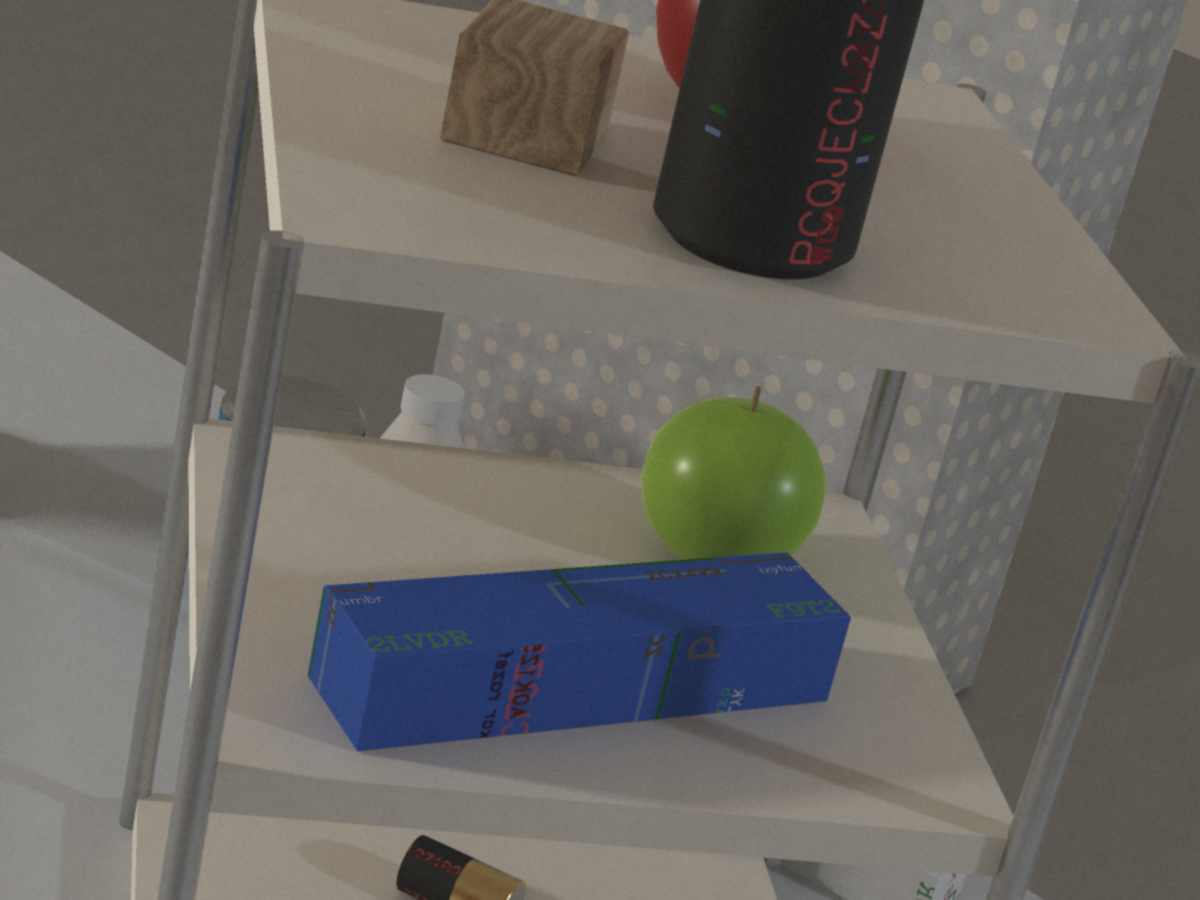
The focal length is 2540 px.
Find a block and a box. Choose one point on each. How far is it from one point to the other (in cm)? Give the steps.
Block: pixel (534, 85), depth ≈ 82.5 cm
Box: pixel (572, 647), depth ≈ 86.8 cm
Gap across the image ≈ 18.7 cm
Depth gap = 86.8 − 82.5 = 4.3 cm
Total distance = √(gap across the image² + depth gap²) = √(18.7² + 4.3²) = 19.2 cm
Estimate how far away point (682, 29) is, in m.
0.88
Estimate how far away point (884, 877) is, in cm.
117.2
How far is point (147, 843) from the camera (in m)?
1.09
